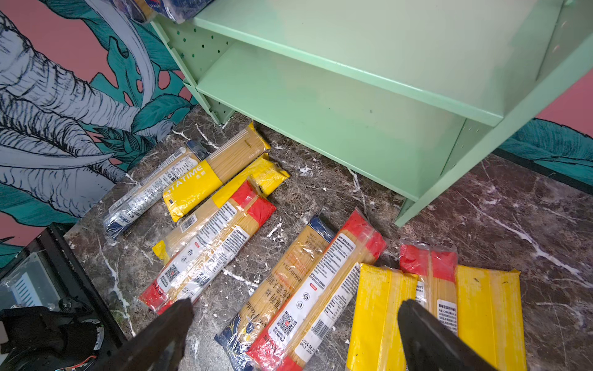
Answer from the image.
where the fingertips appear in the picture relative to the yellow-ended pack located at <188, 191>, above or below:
below
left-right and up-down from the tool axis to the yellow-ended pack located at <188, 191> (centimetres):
left by 23 / down by 12
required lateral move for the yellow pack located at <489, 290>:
right
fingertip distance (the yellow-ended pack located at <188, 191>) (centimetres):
44
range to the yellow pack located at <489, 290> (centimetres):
32
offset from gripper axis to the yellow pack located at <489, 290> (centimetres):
right by 30 / down by 18
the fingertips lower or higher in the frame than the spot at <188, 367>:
higher
